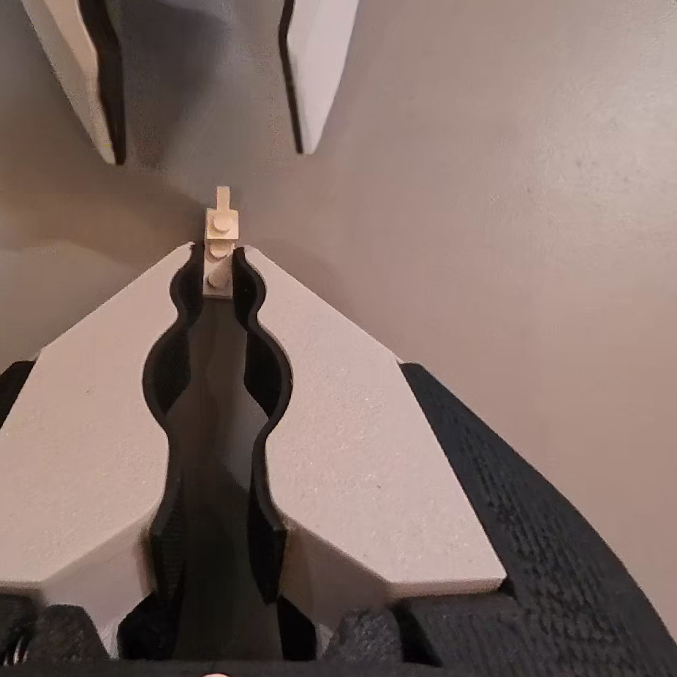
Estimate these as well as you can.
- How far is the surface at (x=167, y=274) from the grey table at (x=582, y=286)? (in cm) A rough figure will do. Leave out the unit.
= 11
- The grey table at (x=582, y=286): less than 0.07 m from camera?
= no
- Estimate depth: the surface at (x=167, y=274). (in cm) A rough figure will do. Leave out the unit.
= 11
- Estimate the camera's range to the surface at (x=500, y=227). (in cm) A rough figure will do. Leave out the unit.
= 17
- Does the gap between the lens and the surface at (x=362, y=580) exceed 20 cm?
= no
